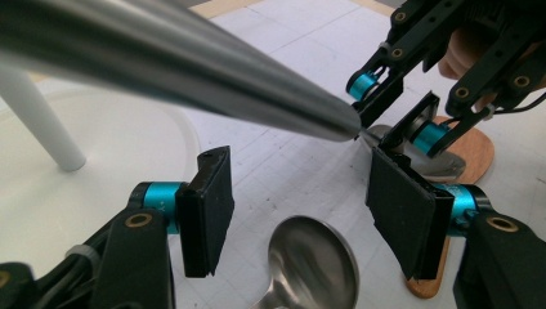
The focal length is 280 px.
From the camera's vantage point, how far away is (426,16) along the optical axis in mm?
149

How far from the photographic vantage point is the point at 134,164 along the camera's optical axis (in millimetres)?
241

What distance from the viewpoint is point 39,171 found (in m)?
0.226

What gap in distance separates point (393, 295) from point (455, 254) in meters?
0.071

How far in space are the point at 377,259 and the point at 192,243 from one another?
18.8 centimetres

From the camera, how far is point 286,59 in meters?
0.391

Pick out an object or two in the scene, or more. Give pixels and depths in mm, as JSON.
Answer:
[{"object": "steel spoon", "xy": [313, 264], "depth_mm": 176}, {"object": "wooden spatula", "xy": [480, 146], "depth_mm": 303}]

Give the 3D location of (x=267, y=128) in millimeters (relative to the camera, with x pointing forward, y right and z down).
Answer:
(301, -6, -27)

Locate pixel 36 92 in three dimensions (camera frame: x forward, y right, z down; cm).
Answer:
(18.1, -15.4, -4.0)

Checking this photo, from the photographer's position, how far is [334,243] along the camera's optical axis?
16.7cm

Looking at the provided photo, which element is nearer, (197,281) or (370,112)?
(370,112)

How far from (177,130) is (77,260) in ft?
0.720

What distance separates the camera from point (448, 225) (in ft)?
0.233

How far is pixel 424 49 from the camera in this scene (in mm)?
153

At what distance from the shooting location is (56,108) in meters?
0.272

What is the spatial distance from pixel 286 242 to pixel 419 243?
0.401 ft

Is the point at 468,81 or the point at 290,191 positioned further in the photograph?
the point at 290,191

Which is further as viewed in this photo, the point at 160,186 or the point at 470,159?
the point at 470,159
